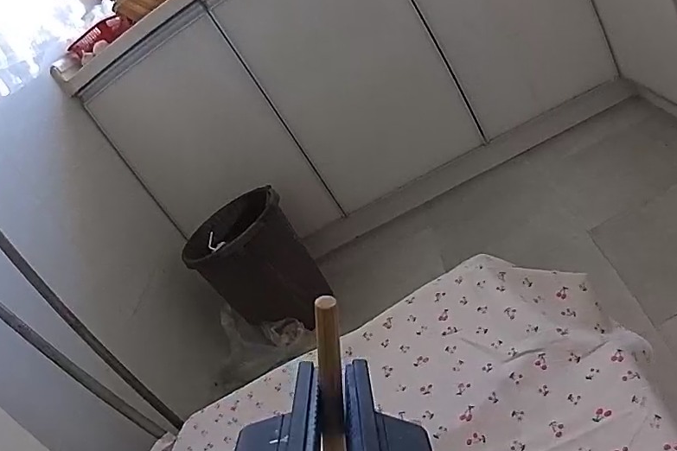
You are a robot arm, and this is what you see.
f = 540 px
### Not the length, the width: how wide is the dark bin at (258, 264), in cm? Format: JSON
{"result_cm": 21.6}

